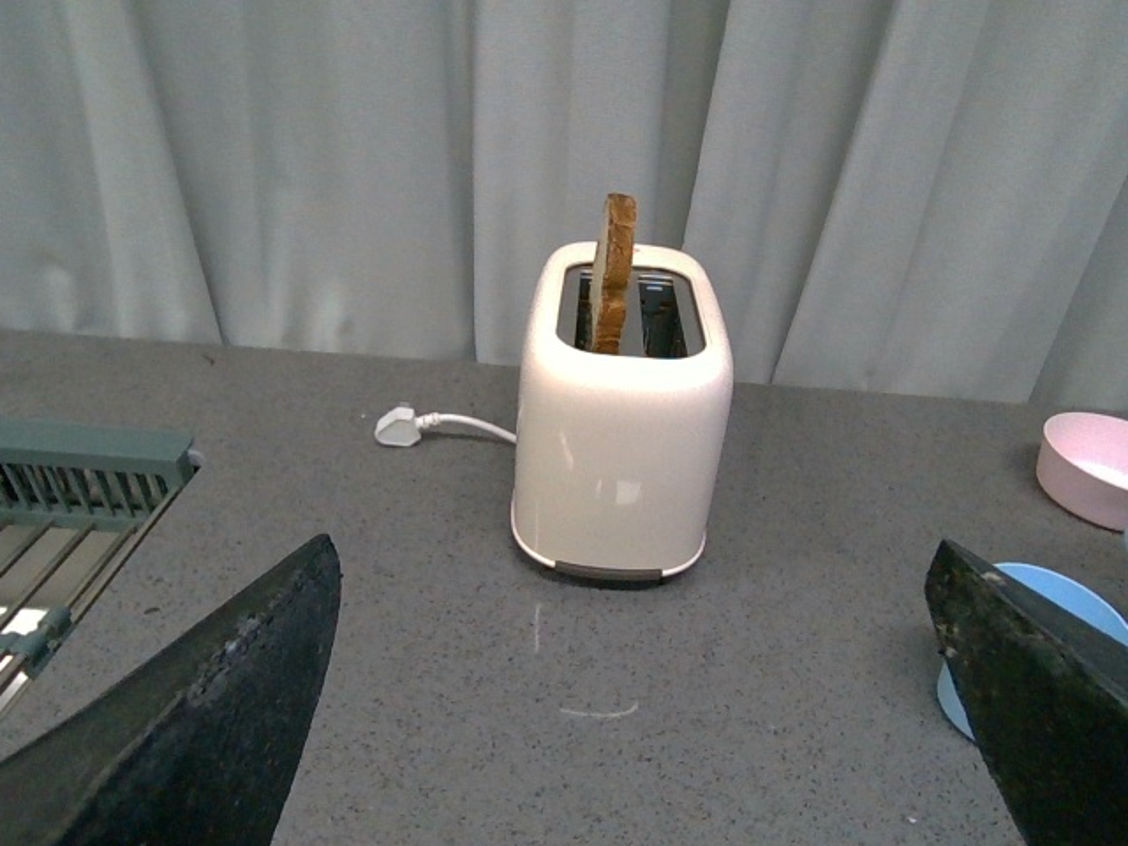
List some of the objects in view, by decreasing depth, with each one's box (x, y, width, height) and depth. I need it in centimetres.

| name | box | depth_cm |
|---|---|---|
| pink bowl | [1036, 412, 92, 119] | 61.6 |
| green dish rack | [0, 418, 196, 296] | 59.6 |
| white power plug | [374, 404, 142, 44] | 58.7 |
| white toaster | [511, 241, 222, 339] | 40.9 |
| bread slice | [587, 194, 49, 160] | 38.0 |

